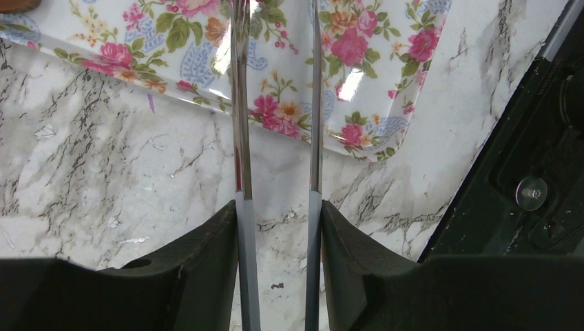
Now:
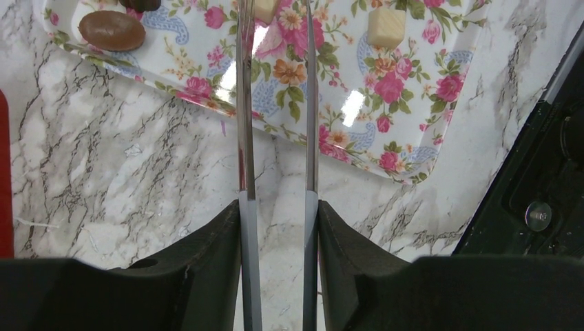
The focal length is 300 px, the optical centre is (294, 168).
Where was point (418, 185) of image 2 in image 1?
[388, 162]
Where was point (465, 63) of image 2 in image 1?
[441, 13]
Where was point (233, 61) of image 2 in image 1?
[155, 22]
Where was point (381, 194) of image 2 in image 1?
[343, 174]
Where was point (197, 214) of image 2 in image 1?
[127, 202]
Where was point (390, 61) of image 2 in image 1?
[350, 14]
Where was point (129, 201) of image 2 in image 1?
[46, 190]
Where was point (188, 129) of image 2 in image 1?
[109, 105]
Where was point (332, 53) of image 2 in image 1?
[278, 7]
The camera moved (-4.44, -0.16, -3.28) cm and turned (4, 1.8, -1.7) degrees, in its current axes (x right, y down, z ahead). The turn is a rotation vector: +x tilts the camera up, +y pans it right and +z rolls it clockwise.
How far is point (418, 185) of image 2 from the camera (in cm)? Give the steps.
In image 1: (388, 162)
Lens distortion: small
With the camera's turn undone = (388, 162) rotated by (-4, -1.8, 1.7) degrees = (378, 186)
Disparity in x = 378 − 418 = -40 px
Pixels from centre = 378 − 294 = 84 px
Depth = (focal length × move right − pixels from centre × move ahead) ÷ disparity = (300 × (-4.44) − 84 × (-3.28)) ÷ (-40) = (-1332 − (-275.52)) ÷ (-40) = -1056.48 ÷ (-40) = 26.4 cm
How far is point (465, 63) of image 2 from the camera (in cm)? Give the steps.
In image 1: (441, 13)
Lens distortion: small
With the camera's turn undone = (441, 13) rotated by (-4, -1.8, 1.7) degrees = (429, 45)
Disparity in x = 429 − 465 = -36 px
Pixels from centre = 429 − 294 = 135 px
Depth = (focal length × move right − pixels from centre × move ahead) ÷ disparity = (300 × (-4.44) − 135 × (-3.28)) ÷ (-36) = (-1332 − (-442.8)) ÷ (-36) = -889.2 ÷ (-36) = 24.7 cm
